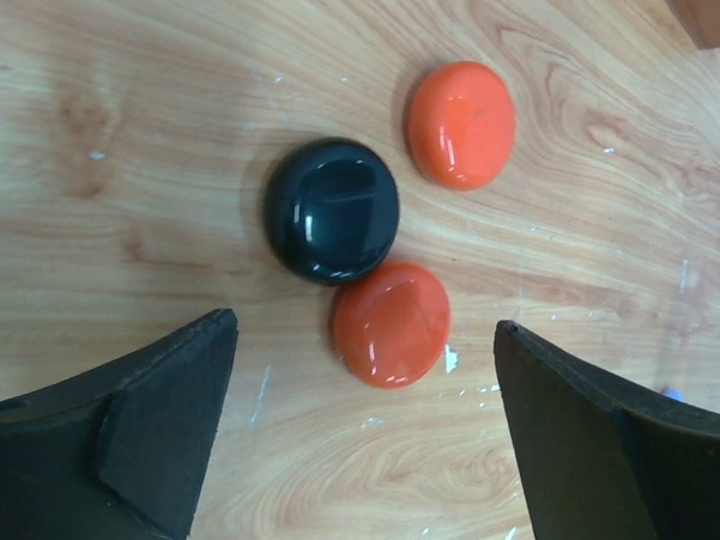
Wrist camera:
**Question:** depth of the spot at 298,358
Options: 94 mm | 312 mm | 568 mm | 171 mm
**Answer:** 171 mm

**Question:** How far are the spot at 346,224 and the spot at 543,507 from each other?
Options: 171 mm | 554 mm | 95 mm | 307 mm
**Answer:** 95 mm

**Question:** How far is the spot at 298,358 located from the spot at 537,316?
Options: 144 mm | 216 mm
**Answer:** 144 mm

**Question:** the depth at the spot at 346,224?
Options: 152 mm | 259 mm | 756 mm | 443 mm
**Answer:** 152 mm

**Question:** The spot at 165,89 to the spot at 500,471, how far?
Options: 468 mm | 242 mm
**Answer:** 242 mm

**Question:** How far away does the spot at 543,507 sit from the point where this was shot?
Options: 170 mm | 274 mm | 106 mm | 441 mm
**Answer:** 106 mm

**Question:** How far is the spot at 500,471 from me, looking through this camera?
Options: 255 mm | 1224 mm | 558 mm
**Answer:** 255 mm

